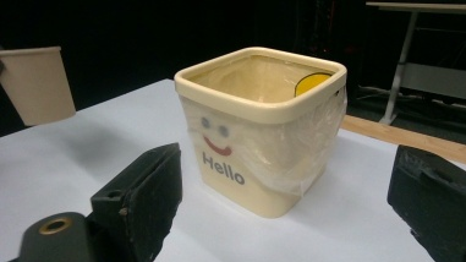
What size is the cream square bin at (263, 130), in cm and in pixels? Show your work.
Actual size ≈ 18.5 cm
Edges: (196, 152), (343, 108)
Size in the image = √((343 - 196)² + (152 - 108)²) = 153 px
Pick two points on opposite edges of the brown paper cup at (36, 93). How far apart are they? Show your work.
Actual size ≈ 8.0 cm
Edges: (26, 49), (44, 123)
Size in the image = √((44 - 26)² + (123 - 49)²) = 76 px
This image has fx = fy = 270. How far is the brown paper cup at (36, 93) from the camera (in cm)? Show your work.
Distance = focal length · actual size / size in the image = 270 · 8.0 / 76 = 28.4 cm
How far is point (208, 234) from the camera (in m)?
0.301
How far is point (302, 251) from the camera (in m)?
0.280
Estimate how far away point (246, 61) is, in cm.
38.2
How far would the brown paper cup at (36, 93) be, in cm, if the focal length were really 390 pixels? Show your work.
Distance = focal length · actual size / size in the image = 390 · 8.0 / 76 = 41.1 cm
